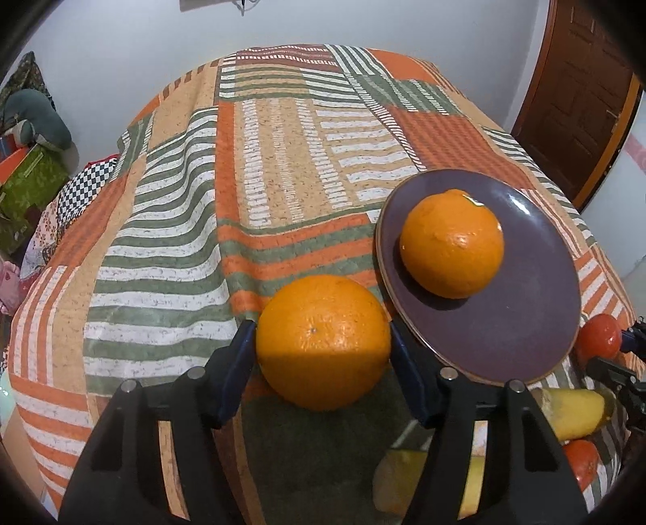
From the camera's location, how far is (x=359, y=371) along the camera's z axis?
0.302 ft

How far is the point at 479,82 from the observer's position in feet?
3.650

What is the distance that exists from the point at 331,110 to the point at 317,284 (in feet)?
0.838

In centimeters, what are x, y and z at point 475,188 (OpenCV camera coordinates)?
(14.3, -6.8, 19.5)

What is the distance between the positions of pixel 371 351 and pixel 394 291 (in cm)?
5.4

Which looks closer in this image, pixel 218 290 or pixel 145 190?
pixel 218 290

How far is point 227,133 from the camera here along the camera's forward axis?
21.7cm

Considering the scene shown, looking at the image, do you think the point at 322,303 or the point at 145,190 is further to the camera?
the point at 145,190

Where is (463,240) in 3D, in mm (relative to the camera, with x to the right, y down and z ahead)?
(73, -11, 115)

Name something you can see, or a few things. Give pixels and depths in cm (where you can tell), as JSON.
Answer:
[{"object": "red tomato", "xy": [597, 337]}, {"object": "purple plate", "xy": [525, 323], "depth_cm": 13.2}, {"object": "orange", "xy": [323, 341], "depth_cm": 9.3}, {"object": "brown door", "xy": [577, 93]}]

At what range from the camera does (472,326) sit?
13.4 centimetres

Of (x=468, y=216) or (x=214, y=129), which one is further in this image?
(x=214, y=129)

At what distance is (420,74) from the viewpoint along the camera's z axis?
1.258 feet

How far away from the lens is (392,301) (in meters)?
0.148

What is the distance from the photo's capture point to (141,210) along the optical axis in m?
0.196

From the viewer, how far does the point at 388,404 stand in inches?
4.49

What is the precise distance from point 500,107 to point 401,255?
2.197 metres

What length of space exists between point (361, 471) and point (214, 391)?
0.090 m
